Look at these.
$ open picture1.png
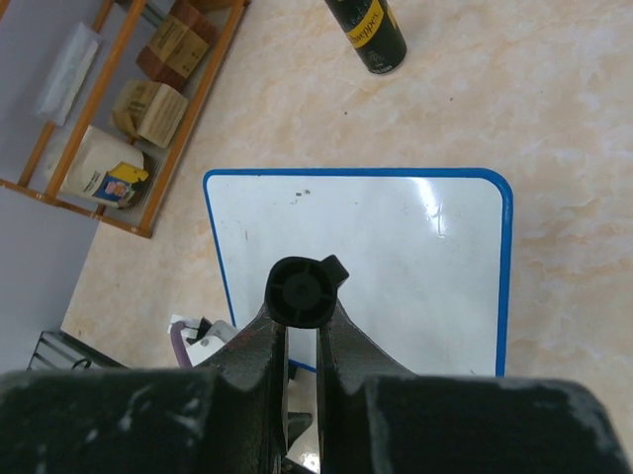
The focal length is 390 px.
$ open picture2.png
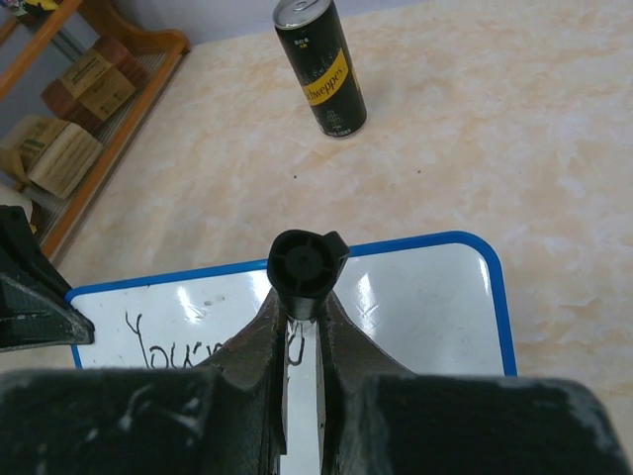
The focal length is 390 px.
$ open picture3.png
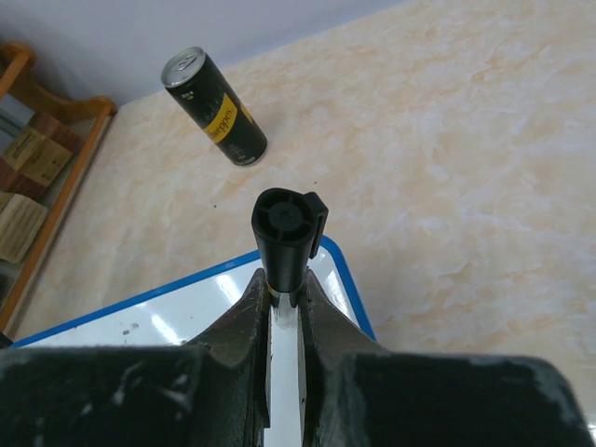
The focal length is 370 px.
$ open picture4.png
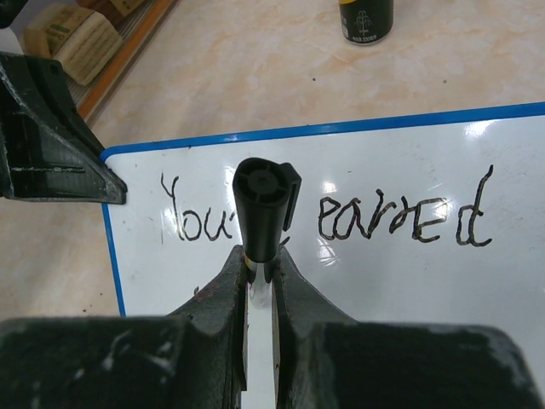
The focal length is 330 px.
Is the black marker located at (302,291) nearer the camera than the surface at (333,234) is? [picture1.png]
Yes
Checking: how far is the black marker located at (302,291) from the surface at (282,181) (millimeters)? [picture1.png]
Around 256 mm.
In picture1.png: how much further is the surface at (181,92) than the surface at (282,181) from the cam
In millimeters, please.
Something like 385 mm.
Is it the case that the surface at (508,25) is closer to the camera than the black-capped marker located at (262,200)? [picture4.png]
No
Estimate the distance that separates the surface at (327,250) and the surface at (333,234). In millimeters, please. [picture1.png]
About 18 mm.
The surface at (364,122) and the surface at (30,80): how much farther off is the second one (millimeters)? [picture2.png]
Close to 219 mm.
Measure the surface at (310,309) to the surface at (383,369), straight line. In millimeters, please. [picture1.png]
I get 23 mm.
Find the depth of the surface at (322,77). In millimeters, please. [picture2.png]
The surface at (322,77) sits about 364 mm away.
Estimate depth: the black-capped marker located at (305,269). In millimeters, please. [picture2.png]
74 mm, roughly.
